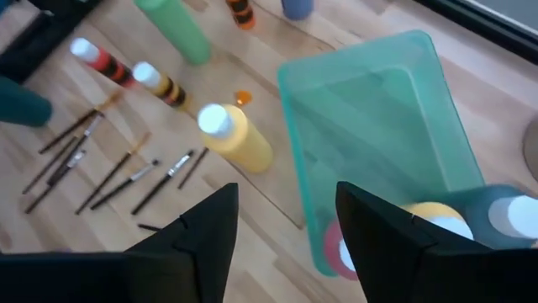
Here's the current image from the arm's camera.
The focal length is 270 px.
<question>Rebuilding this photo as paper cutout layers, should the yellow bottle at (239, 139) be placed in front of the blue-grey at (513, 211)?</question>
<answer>no</answer>
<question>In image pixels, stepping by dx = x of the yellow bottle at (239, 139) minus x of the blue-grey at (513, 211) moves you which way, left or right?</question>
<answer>left</answer>
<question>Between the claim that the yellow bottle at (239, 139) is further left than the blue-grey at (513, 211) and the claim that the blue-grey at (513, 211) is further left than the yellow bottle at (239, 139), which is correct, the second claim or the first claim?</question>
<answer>the first claim</answer>
